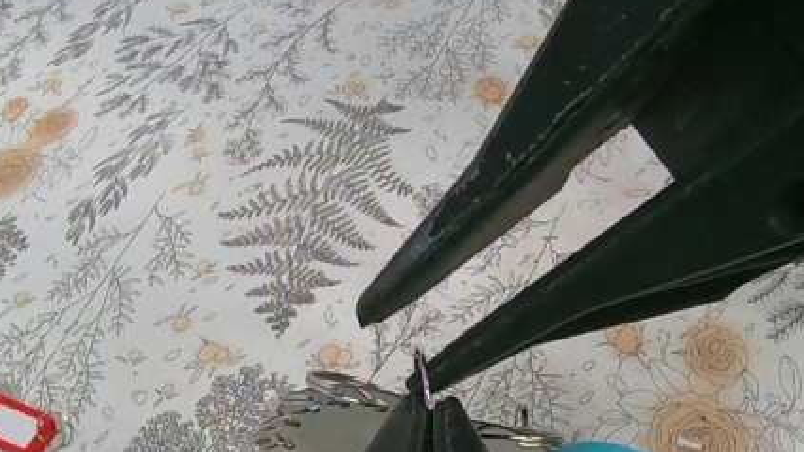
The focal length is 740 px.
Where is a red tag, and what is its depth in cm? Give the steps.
Position in the image: (0, 420)
Edge pixels: (1, 449), (22, 403)
Size in pixels = √((22 - 1)² + (449 - 403)²) = 51 px
Actual size ≈ 2.3 cm
Depth = focal length · actual size / size in pixels = 740 · 2.3 / 51 = 33.4 cm
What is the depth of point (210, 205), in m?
0.399
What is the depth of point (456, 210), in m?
0.130
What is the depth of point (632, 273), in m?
0.120
